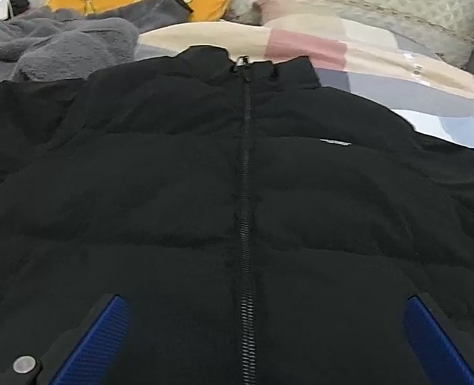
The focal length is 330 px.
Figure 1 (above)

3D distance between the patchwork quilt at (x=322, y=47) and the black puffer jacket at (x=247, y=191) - 0.55m
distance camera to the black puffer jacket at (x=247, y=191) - 0.28m
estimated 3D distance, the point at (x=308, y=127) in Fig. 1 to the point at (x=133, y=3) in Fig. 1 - 0.72m
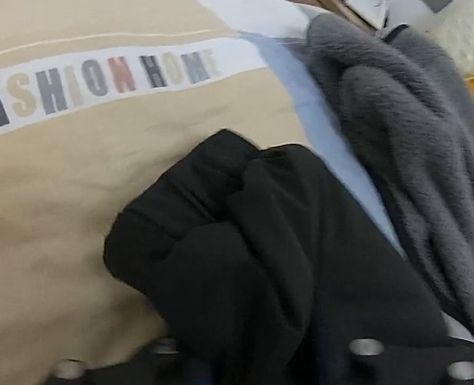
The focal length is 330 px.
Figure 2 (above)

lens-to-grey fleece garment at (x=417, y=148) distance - 0.23m
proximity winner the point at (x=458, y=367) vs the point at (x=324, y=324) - the point at (x=458, y=367)
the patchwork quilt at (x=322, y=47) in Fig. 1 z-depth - 0.68m
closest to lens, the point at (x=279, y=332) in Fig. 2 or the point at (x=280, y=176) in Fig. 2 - the point at (x=279, y=332) in Fig. 2
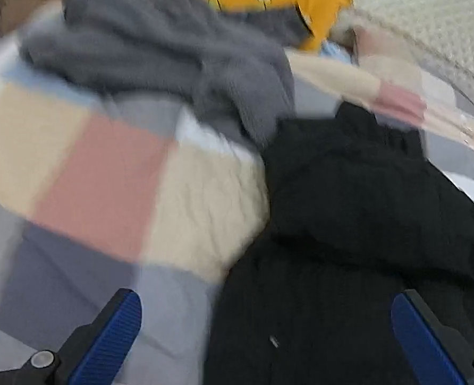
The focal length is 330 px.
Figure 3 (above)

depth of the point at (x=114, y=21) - 0.59m
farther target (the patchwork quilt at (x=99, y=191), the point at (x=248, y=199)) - the point at (x=248, y=199)
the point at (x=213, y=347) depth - 0.33m
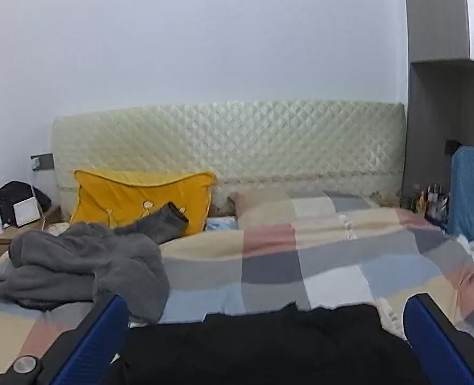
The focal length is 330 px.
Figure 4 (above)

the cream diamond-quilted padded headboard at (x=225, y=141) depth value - 1.47m
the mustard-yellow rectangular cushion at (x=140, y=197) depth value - 1.36m
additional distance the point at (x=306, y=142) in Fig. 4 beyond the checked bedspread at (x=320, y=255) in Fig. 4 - 0.47m
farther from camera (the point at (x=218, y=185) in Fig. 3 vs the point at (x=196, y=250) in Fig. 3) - the point at (x=218, y=185) in Fig. 3
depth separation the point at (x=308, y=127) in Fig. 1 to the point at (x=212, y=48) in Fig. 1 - 0.10m
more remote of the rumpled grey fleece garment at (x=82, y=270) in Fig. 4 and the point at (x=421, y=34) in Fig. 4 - the point at (x=421, y=34) in Fig. 4
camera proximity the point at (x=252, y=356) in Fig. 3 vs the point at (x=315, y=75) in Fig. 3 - the point at (x=252, y=356) in Fig. 3
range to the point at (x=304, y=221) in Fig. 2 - 0.11m
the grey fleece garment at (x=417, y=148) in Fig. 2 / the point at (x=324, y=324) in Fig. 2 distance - 0.19m
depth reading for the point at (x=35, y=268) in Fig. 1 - 0.20m
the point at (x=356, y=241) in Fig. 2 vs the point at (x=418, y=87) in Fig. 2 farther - the point at (x=418, y=87) in Fig. 2
